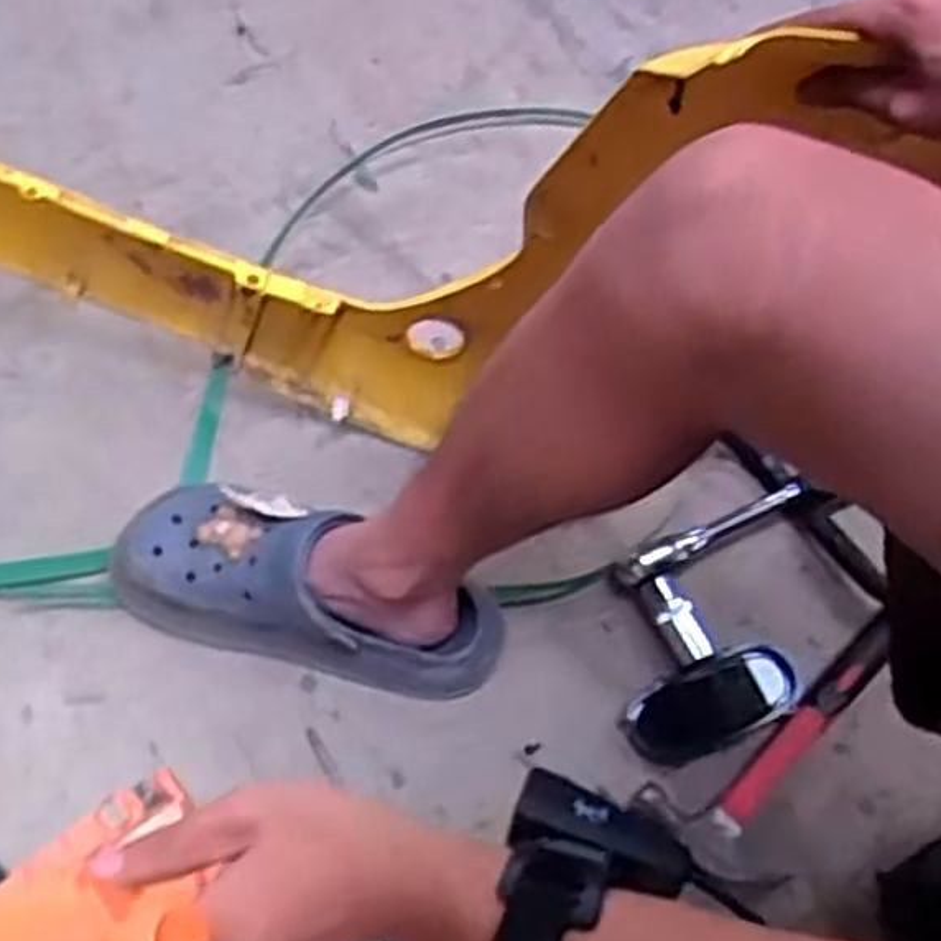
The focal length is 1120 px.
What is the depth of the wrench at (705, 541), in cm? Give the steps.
Edges: (640, 612), (808, 490)
Actual size parallel to the image plane ≈ 15.1 cm
Apparent size = √((808 - 640)² + (612 - 490)²) = 208 px
Distance = focal length · actual size / apparent size = 1120 · 15.1 / 208 = 81.3 cm
